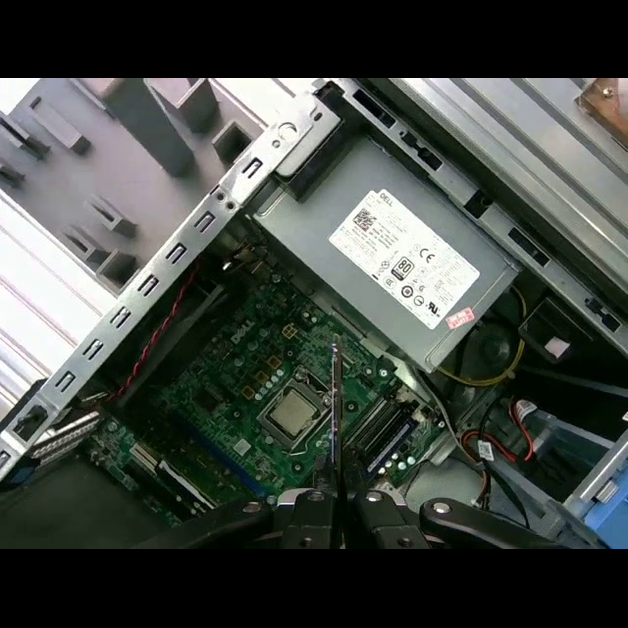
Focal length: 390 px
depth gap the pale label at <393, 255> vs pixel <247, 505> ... 109 mm
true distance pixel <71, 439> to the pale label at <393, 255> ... 293 mm
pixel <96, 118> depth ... 361 mm
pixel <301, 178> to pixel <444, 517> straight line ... 172 mm
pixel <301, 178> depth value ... 209 mm
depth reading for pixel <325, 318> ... 360 mm
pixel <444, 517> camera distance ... 103 mm
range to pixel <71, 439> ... 313 mm
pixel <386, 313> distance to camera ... 218 mm
